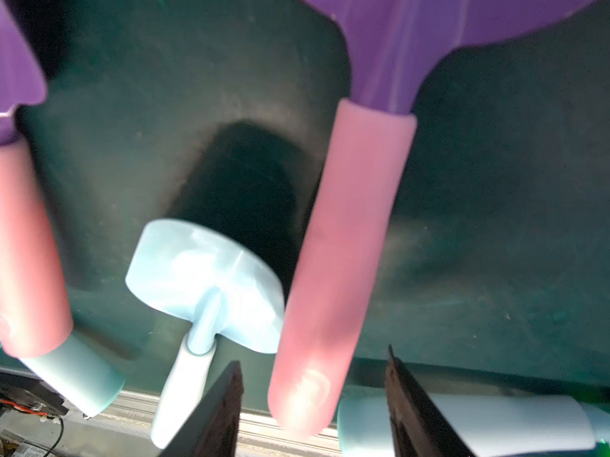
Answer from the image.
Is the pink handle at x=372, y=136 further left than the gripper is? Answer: no
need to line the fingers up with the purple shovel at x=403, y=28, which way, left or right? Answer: right
